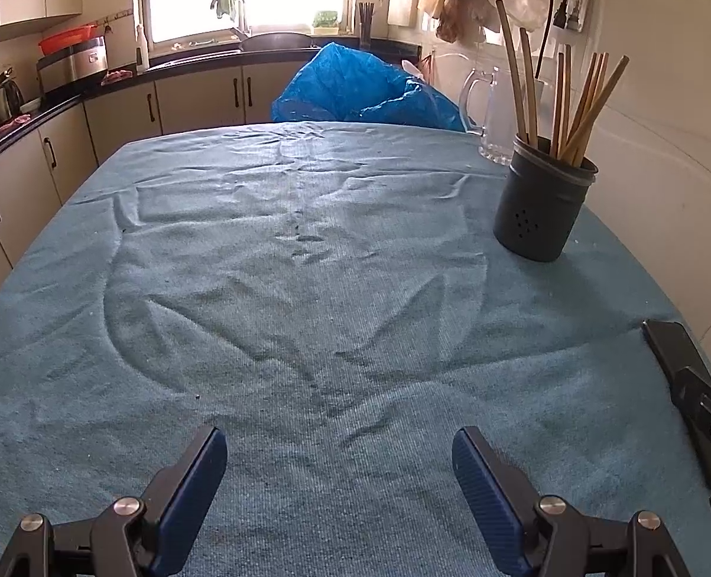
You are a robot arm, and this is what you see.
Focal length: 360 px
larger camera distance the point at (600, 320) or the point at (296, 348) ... The point at (600, 320)
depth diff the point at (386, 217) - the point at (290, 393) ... 148mm
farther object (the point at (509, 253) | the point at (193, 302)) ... The point at (509, 253)
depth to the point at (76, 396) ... 162mm
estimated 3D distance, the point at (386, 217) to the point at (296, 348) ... 173mm
